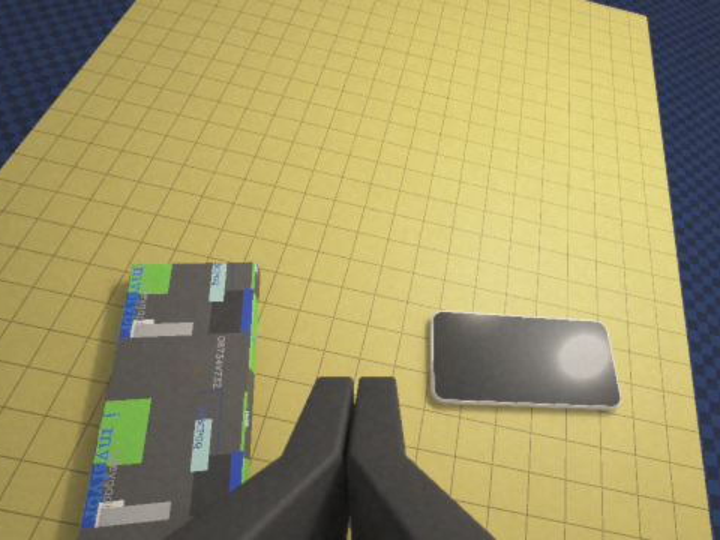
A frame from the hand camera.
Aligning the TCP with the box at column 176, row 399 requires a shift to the left.
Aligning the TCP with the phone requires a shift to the right.
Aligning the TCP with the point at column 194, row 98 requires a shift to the left.
